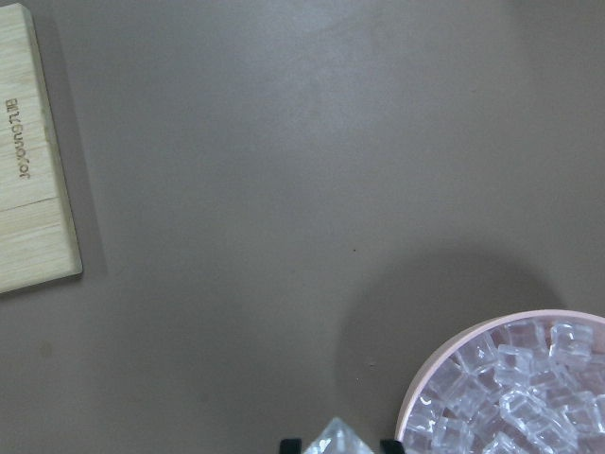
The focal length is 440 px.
point column 350, row 380 depth estimate	36.0 cm
point column 350, row 380–point column 438, row 385 distance	9.8 cm
nearest pick (point column 83, row 292, point column 438, row 385)	point column 438, row 385
measured depth of point column 453, row 160	37.4 cm
